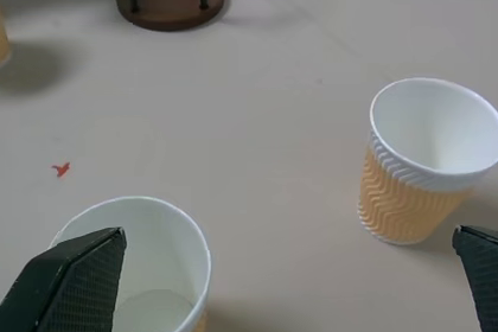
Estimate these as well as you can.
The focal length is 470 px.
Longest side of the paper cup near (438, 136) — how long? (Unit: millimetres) 97 millimetres
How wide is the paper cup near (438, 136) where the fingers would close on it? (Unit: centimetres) 6.1 centimetres
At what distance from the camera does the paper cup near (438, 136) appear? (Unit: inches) 11.2 inches
